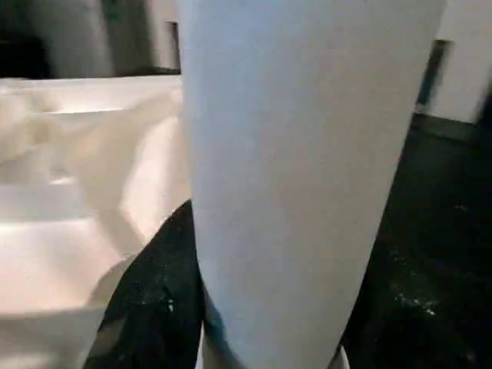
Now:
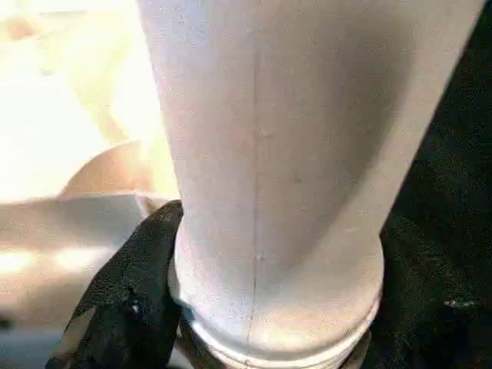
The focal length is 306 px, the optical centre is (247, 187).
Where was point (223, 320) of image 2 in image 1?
out of view
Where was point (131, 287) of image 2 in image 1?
on the gripper
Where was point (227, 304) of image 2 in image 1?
out of view
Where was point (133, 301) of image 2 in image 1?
on the gripper
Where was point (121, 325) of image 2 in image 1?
on the gripper
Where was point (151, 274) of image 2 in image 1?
on the gripper
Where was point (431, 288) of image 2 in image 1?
on the gripper
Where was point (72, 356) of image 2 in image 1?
on the gripper
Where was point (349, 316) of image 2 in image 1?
out of view
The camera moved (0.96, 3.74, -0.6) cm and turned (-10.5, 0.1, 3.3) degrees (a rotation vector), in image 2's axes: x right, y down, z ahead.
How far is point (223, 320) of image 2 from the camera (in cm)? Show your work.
In image 1: out of view, so can't triangulate
Depth by eye ≈ 7.0 cm
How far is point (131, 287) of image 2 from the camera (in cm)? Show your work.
In image 1: it moves with the camera, so can't triangulate
Depth by eye ≈ 6.4 cm
